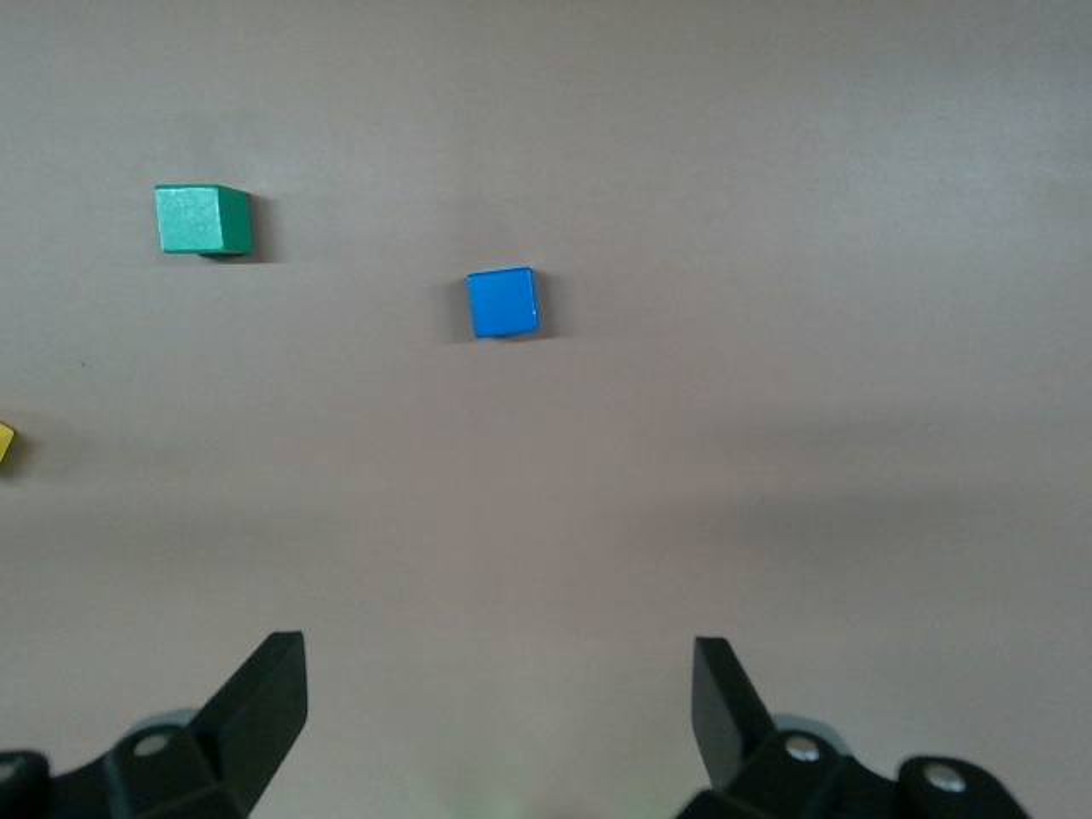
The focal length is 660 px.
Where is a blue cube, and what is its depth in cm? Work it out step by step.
Position in the image: (504, 304)
Endpoints: (470, 308), (538, 299)
Size in the image = √((538 - 470)² + (308 - 299)²) = 69 px
Physical size ≈ 5.2 cm
Depth = focal length × physical size / size in the image = 660 × 5.2 / 69 = 49.7 cm
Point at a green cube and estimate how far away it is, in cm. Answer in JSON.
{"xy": [202, 219], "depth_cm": 49.4}
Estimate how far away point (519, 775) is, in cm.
64.4
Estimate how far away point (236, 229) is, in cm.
51.7
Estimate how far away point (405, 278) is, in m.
0.553
